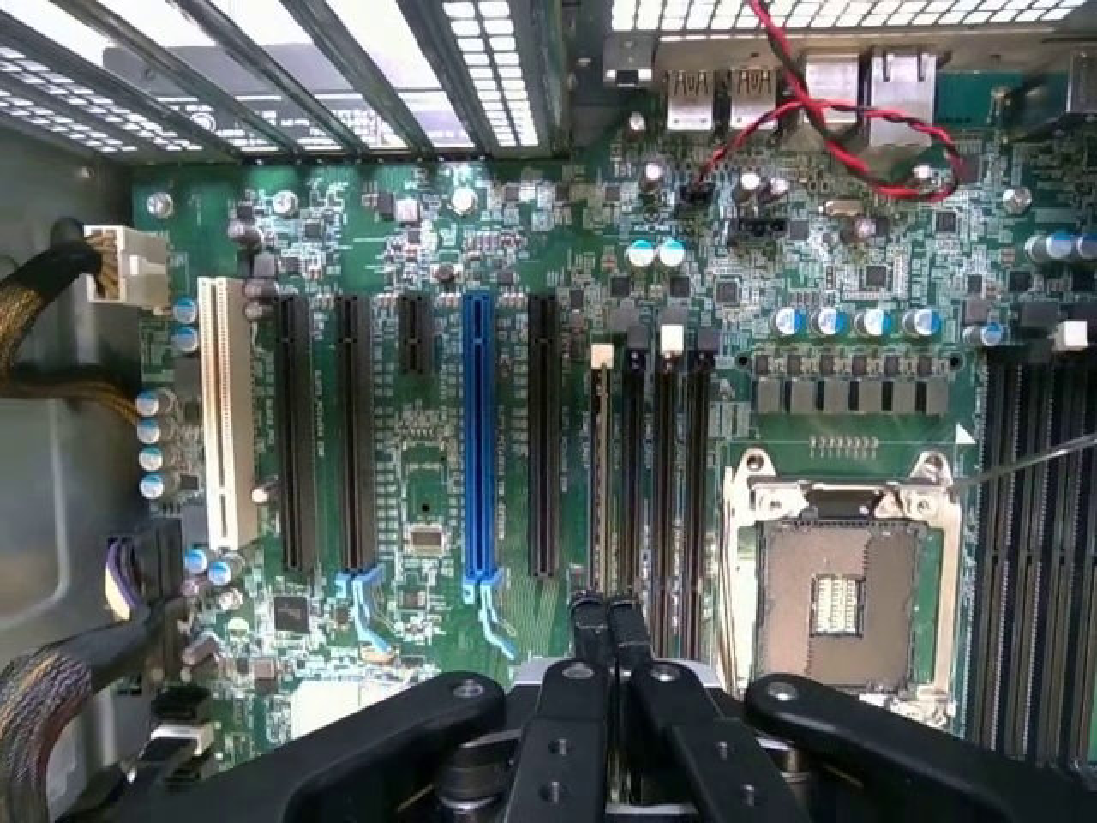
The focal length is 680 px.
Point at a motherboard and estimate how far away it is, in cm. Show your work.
Location: (455, 395)
Edges: (143, 440), (985, 403)
Size in the image = sqrt((985 - 143)^2 + (440 - 403)^2) = 843 px
Real size: about 27.0 cm
Depth = focal length * real size / size in the image = 680 * 27.0 / 843 = 21.8 cm
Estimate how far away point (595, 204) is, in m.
0.212
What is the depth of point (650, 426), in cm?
21.6
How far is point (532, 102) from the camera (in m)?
0.164
